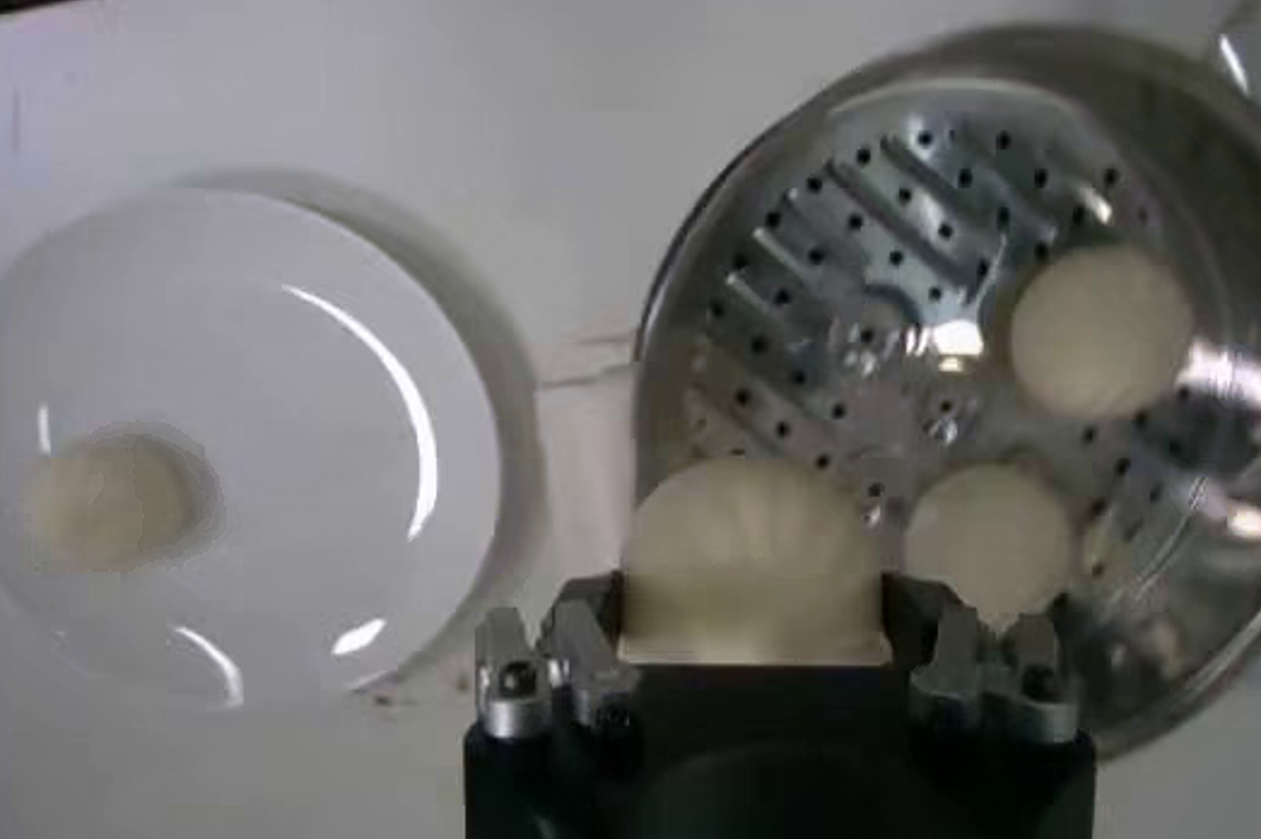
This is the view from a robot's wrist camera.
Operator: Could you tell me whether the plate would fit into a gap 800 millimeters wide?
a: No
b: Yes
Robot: b: Yes
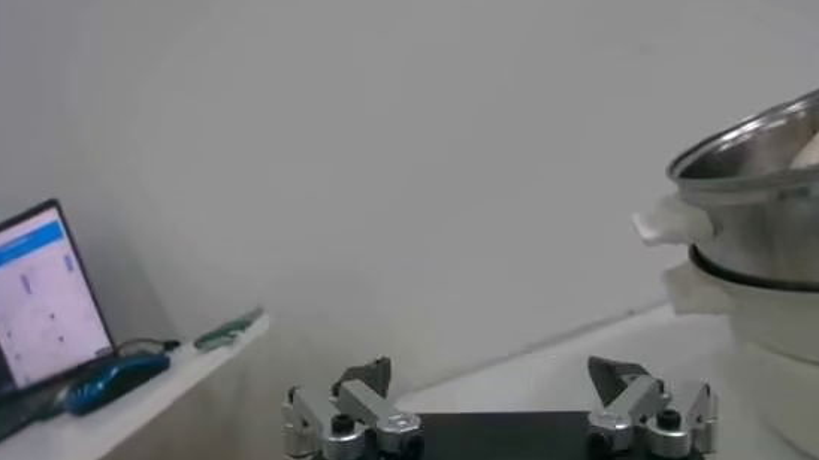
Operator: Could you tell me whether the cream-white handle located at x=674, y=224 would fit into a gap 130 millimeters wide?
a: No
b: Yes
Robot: b: Yes
